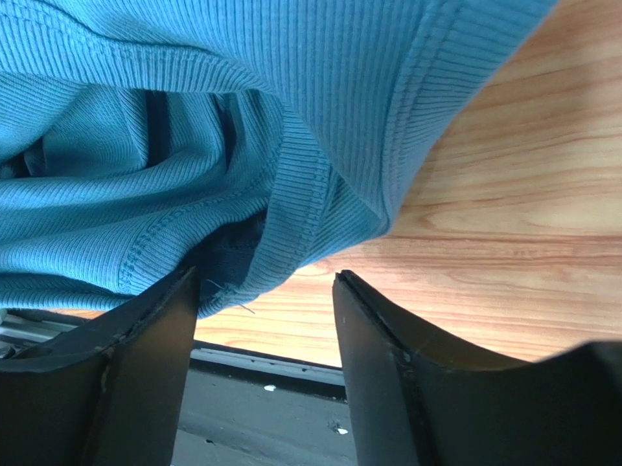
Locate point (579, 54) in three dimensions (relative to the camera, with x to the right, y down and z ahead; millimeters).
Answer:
(65, -44, 108)

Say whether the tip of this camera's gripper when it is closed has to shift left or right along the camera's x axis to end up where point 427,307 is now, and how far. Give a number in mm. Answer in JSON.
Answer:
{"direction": "right", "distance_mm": 60}

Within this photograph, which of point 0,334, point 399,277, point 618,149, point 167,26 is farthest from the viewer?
point 0,334

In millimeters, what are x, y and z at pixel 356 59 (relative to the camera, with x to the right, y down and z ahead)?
(8, -34, 82)

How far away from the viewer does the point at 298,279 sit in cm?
18.6

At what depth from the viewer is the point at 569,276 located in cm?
13.3

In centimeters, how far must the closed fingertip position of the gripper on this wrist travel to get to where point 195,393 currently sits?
17.0

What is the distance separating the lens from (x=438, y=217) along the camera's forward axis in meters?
0.14

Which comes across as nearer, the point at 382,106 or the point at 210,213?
the point at 382,106

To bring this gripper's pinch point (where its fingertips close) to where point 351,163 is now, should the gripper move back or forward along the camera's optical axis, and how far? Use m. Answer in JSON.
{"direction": "back", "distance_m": 0.047}

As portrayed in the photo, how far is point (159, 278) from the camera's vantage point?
132mm

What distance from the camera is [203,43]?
8.5cm

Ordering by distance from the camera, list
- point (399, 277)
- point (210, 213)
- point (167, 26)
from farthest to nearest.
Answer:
point (399, 277), point (210, 213), point (167, 26)

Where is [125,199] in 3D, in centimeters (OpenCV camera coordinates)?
(-6.6, -1.2, 14.2)

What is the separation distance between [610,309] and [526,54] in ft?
0.26

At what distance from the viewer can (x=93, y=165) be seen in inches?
5.95

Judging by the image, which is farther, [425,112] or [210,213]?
[210,213]

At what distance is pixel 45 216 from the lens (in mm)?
138

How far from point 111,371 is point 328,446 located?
189mm

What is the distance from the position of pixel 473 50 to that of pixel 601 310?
95mm

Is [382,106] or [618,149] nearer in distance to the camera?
[382,106]

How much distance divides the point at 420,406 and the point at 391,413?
0.057ft

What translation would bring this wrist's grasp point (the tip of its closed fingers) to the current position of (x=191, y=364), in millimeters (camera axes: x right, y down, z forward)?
(-62, 70, 120)

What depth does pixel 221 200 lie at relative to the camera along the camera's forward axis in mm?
142

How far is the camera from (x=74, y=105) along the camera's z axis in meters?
0.13

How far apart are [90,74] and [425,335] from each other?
3.85 inches
